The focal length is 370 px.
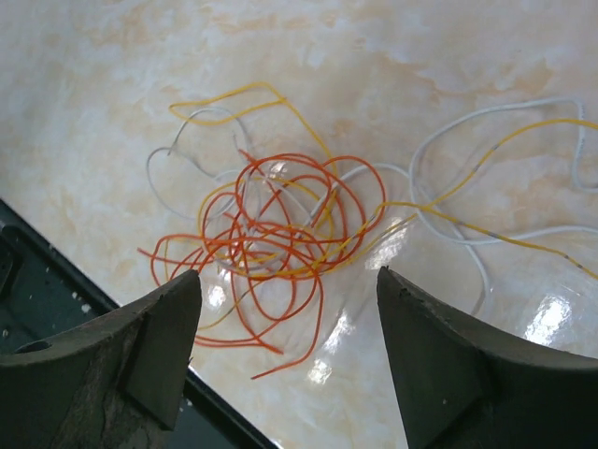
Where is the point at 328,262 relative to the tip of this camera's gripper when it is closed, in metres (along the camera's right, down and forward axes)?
(0.022, 0.002, 0.080)

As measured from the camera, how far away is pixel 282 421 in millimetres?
245

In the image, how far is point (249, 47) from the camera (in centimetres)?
27.6

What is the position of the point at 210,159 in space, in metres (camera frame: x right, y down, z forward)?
(-0.068, -0.052, 0.282)

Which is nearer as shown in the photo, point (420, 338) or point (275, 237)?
point (420, 338)

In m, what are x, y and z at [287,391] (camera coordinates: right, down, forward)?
(-0.008, 0.110, 0.245)

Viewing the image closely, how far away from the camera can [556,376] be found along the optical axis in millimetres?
49

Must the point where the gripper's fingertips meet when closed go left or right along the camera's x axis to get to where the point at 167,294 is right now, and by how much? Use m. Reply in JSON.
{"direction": "left", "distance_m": 0.036}

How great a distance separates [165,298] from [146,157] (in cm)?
23.4

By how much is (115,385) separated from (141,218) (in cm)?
25.0

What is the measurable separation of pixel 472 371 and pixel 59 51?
44.7 centimetres

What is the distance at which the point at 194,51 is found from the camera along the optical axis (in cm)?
29.6

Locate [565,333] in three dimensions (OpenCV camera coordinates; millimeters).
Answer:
(140, 55, 189)

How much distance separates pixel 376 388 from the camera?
224 millimetres

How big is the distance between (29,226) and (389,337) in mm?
382

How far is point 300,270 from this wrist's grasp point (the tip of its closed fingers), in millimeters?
98

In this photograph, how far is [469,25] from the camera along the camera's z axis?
0.218 m

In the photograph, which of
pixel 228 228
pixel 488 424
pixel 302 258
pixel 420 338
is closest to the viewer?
pixel 488 424

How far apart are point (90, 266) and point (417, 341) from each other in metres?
0.312

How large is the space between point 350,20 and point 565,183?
16.8 centimetres

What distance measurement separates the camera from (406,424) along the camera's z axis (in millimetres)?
111

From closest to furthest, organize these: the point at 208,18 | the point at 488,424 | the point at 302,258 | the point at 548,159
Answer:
the point at 488,424 → the point at 548,159 → the point at 302,258 → the point at 208,18

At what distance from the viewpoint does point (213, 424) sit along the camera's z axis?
0.264m

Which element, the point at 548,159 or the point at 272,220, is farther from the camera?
the point at 272,220

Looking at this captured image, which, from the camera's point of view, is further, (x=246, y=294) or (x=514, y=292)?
(x=246, y=294)

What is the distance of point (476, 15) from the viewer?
217mm

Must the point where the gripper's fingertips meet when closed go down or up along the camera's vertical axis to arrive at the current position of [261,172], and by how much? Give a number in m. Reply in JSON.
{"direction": "up", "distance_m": 0.059}
